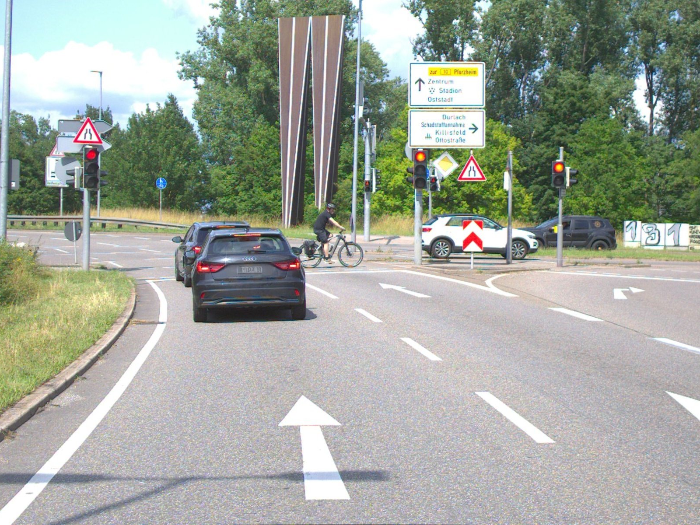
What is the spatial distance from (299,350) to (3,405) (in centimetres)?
669

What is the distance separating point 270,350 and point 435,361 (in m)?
2.46

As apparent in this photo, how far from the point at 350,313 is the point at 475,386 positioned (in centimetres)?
1007

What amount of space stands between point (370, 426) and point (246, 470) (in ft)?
6.93

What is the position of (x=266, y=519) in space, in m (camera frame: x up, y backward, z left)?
(-1.31, -7.71, 0.43)

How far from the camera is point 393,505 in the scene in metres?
8.08

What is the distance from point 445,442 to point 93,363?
5937 millimetres

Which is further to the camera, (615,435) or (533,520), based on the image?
(615,435)

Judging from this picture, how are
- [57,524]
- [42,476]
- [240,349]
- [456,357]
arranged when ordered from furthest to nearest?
[240,349] > [456,357] > [42,476] > [57,524]

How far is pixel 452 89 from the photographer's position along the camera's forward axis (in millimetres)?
43313

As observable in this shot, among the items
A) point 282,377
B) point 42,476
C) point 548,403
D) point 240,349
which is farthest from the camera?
point 240,349

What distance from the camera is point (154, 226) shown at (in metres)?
73.4

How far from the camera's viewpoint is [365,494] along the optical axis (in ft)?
27.6

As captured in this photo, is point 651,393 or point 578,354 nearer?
point 651,393

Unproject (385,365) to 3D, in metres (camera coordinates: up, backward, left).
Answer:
(-1.07, -15.71, -0.37)

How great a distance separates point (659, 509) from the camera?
26.4 feet

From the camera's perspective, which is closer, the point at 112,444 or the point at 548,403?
the point at 112,444

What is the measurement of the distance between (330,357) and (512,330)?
464 cm

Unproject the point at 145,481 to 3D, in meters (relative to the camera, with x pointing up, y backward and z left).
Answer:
(-1.28, -8.77, 1.20)

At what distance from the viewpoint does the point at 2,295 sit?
21.5 metres

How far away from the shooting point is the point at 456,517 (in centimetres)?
778

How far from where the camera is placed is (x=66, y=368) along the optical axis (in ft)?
47.2

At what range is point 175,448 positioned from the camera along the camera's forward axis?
33.3ft
